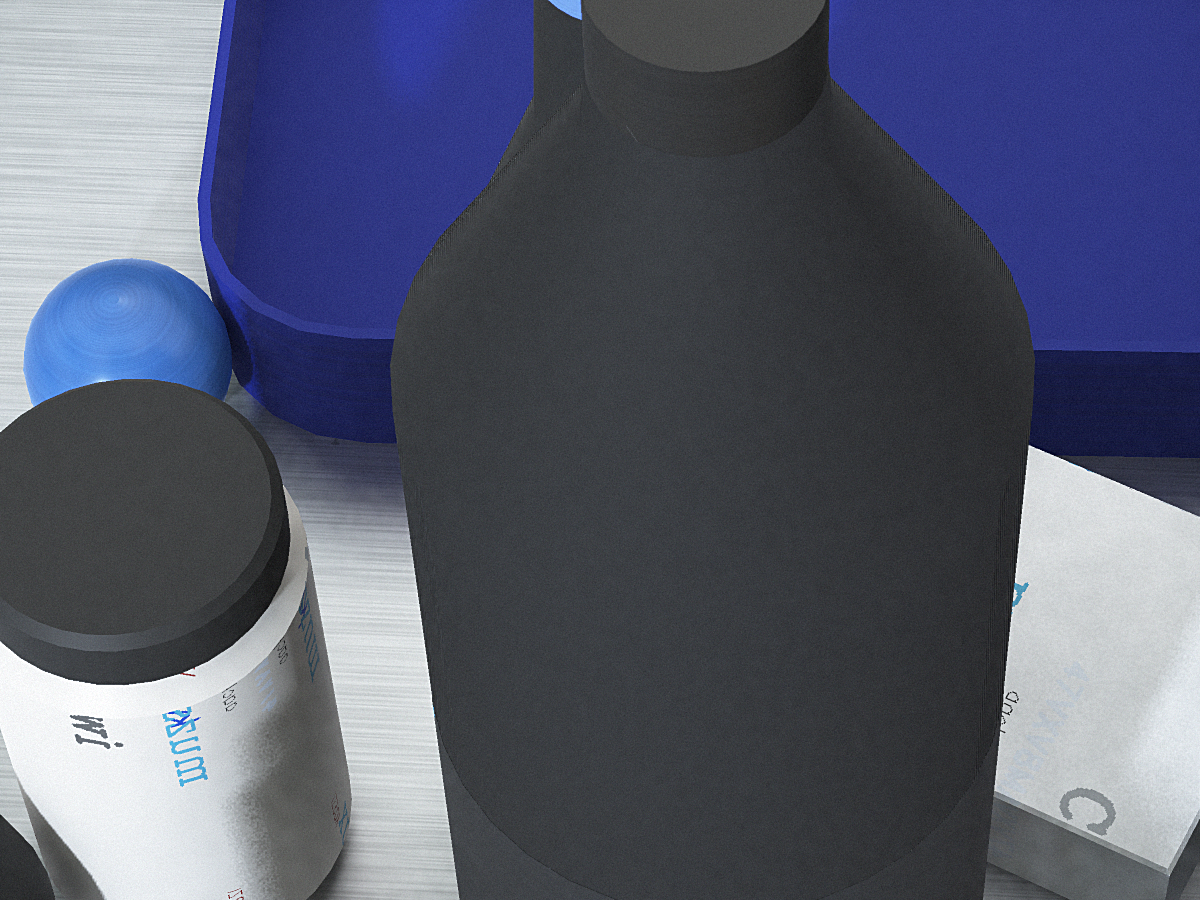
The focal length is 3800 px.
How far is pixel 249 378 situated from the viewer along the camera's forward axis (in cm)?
79.9

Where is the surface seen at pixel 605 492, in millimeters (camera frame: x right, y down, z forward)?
(1, 5, 487)

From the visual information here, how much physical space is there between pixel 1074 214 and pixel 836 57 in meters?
0.068

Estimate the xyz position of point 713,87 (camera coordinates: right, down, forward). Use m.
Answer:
(0.013, -0.043, 0.448)

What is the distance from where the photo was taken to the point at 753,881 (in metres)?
0.549

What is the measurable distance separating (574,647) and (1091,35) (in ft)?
1.254

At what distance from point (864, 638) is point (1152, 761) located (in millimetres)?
226

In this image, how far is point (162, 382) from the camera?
67.0 cm

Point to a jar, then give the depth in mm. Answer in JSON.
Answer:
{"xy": [164, 652], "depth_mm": 643}

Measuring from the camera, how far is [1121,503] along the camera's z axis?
2.457 ft

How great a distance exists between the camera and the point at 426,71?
85.0 cm

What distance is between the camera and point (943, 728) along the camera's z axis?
1.772ft

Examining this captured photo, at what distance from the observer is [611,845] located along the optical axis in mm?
546

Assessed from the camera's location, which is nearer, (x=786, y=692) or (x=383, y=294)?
(x=786, y=692)

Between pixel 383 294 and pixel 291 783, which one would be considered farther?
pixel 383 294

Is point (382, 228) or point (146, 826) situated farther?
point (382, 228)

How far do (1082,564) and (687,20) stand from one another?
31.2 cm

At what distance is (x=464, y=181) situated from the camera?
0.832 m
